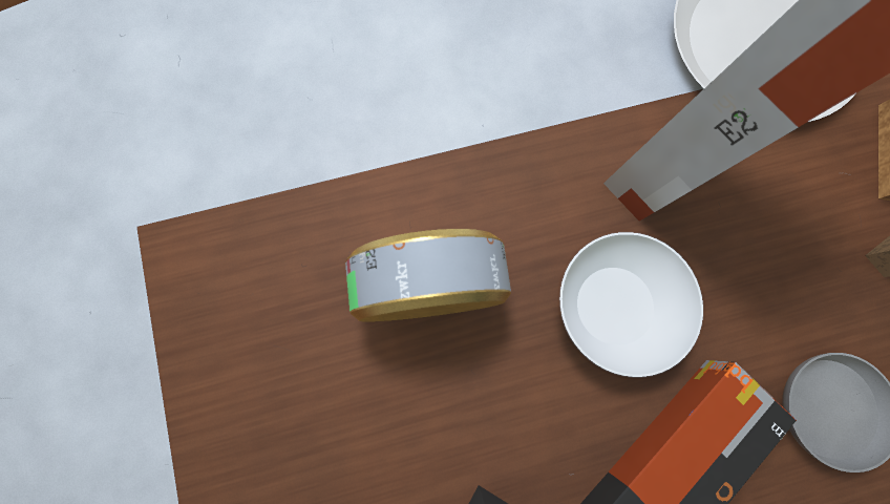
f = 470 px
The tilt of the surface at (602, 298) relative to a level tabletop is 0°.
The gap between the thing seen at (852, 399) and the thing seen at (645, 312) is 7 cm.
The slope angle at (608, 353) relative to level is 49°.
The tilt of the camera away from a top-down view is 11°.
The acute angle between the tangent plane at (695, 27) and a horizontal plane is 2°.
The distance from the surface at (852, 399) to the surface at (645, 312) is 13 cm.
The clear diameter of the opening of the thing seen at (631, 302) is 8 cm.
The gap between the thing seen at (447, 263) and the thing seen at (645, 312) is 3 cm.
